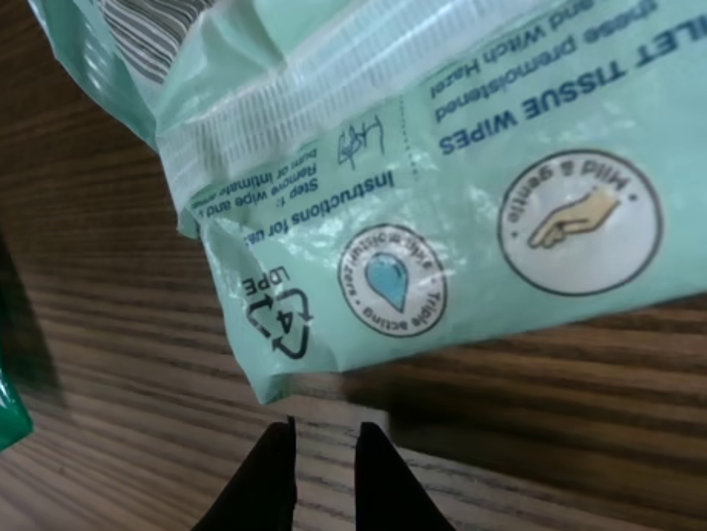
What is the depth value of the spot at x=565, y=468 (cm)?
8.4 centimeters
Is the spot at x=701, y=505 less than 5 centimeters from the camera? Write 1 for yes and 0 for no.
0
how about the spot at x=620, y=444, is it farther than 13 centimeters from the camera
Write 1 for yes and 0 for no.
0
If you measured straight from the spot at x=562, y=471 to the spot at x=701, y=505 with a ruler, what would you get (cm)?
1.9 centimeters
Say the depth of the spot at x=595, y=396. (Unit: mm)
78 millimeters
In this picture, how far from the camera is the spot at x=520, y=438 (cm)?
8.7 centimeters
